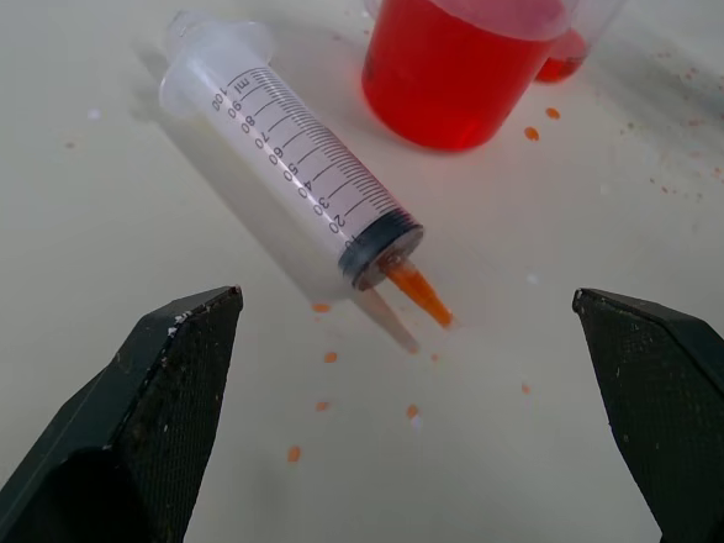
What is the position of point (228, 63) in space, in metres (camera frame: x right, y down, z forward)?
(-0.058, -0.091, 0.211)

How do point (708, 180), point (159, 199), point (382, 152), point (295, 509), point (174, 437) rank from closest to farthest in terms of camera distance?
point (174, 437) < point (295, 509) < point (159, 199) < point (382, 152) < point (708, 180)

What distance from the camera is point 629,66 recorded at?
1.228ft

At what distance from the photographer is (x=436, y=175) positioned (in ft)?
0.822

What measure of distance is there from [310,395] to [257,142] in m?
0.106

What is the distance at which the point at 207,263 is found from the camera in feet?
0.621

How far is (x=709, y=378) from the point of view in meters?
0.064

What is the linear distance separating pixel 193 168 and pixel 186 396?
0.160m

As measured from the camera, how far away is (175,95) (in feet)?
0.728

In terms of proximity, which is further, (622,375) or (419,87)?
(419,87)

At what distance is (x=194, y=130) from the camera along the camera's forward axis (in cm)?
22.4

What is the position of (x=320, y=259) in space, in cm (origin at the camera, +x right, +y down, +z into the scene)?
(-1.8, -0.5, 20.4)

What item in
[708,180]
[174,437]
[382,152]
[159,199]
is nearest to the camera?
[174,437]

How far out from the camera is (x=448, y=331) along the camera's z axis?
20.1 cm

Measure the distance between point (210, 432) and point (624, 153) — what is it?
1.031 ft

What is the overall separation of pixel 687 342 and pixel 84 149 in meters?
0.219

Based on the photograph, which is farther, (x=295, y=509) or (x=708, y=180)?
(x=708, y=180)

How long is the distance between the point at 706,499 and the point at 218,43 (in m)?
0.229

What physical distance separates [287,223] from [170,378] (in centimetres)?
14.6

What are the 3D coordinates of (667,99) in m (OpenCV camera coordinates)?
(0.232, -0.131, 0.362)

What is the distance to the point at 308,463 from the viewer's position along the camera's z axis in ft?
0.508

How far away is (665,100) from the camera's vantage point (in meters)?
0.359

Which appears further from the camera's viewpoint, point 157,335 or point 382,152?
point 382,152
